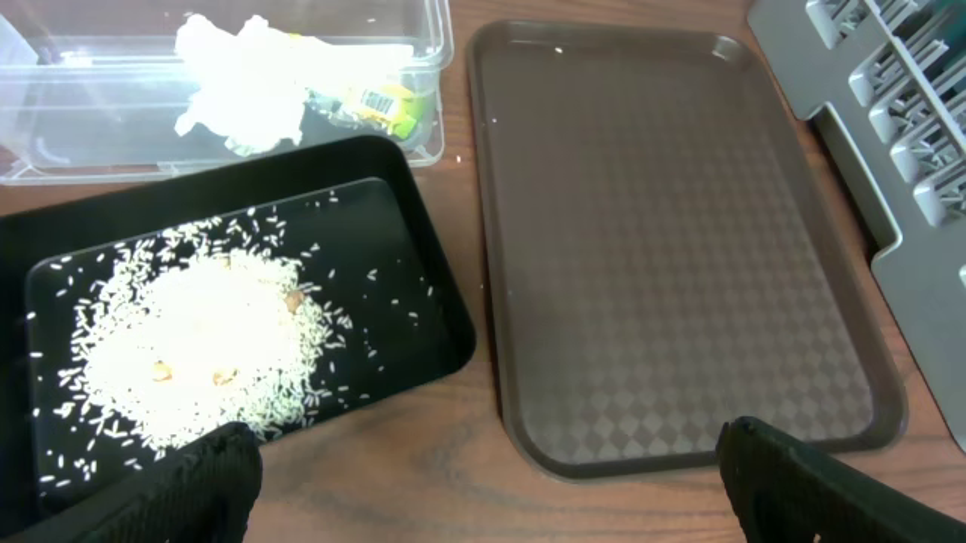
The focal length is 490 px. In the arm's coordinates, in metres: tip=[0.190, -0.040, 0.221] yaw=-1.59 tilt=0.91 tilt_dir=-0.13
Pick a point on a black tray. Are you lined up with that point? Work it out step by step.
Black tray: at (682, 315)
Where the gripper would land if lowered straight down: (427, 488)
Offset right in the image ≈ 0.185 m
Offset up in the image ≈ 0.122 m
Image right, in the arm's axes = (cos(yaw), sin(yaw)) = (cos(-1.59), sin(-1.59)) = (-0.019, -1.000)
Image up, in the arm's axes = (-sin(yaw), cos(yaw)) = (1.000, -0.019)
Move = offset right × image right + offset up × image up = 0.185 × (-0.019, -1.000) + 0.122 × (1.000, -0.019) = (0.118, -0.187) m
Target = tip + move = (0.190, -0.040) + (0.118, -0.187) = (0.308, -0.227) m
Distance to move = √(0.118² + (-0.187)²) = 0.221 m
Lined up (within 0.02 m)? 0.221 ≥ 0.02, so no
